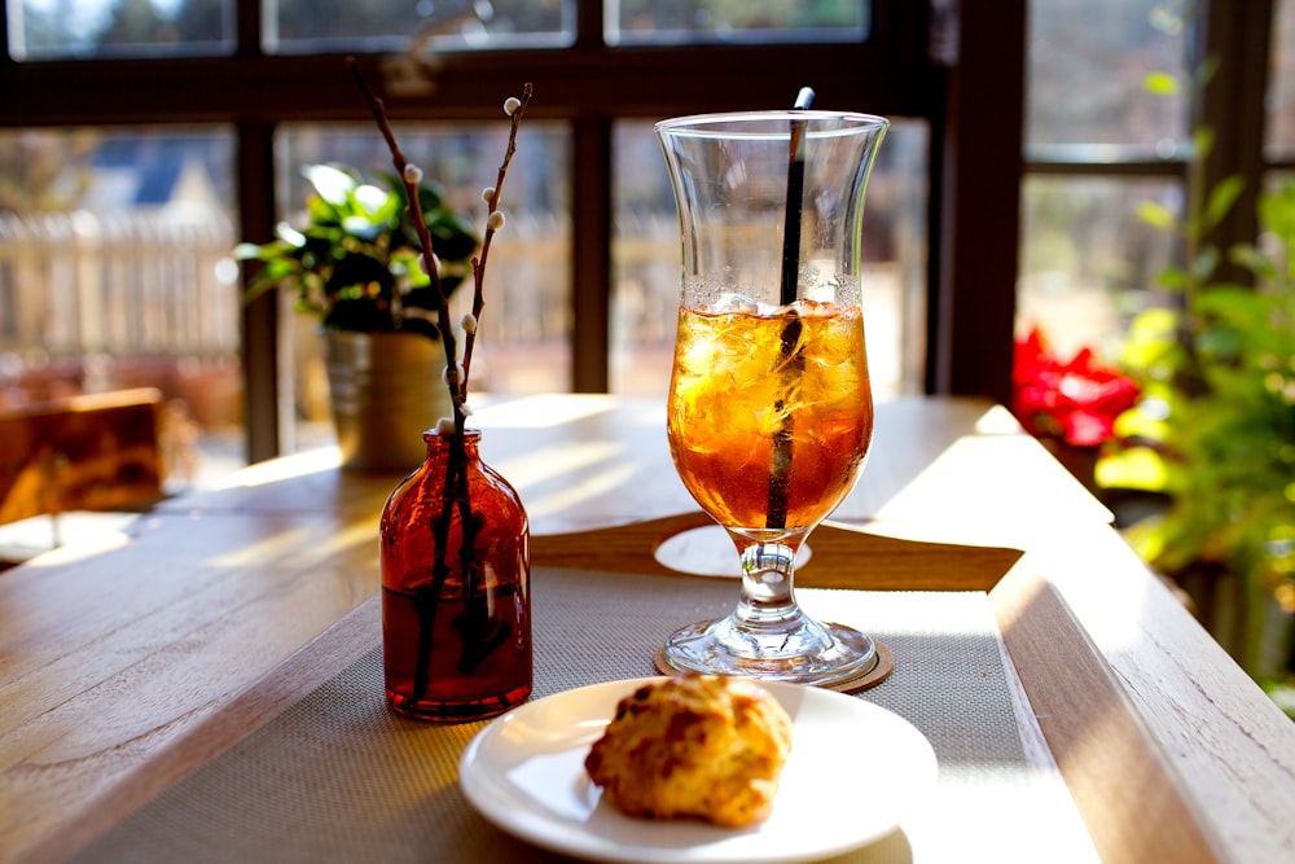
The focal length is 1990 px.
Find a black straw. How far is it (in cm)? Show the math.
Location: (788, 297)
Opposite edges: (776, 526), (803, 87)
Apparent size = √((803 − 776)² + (526 − 87)²) = 440 px
Actual size ≈ 15.9 cm
Depth = focal length × actual size / apparent size = 1990 × 15.9 / 440 = 71.9 cm
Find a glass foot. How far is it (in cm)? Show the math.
Location: (772, 652)
Opposite edges: (663, 647), (878, 657)
Apparent size = √((878 − 663)² + (657 − 647)²) = 215 px
Actual size ≈ 7.8 cm
Depth = focal length × actual size / apparent size = 1990 × 7.8 / 215 = 72.2 cm
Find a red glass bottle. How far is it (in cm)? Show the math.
Location: (456, 588)
Opposite edges: (453, 435), (459, 718)
Apparent size = √((459 − 453)² + (718 − 435)²) = 283 px
Actual size ≈ 9.5 cm
Depth = focal length × actual size / apparent size = 1990 × 9.5 / 283 = 66.8 cm
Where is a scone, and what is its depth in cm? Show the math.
Location: (693, 750)
Opposite edges: (584, 763), (789, 740)
Apparent size = √((789 − 584)² + (763 − 740)²) = 206 px
Actual size ≈ 5.9 cm
Depth = focal length × actual size / apparent size = 1990 × 5.9 / 206 = 57.0 cm
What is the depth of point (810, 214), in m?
0.727
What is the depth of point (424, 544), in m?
0.671
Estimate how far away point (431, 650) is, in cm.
66.4
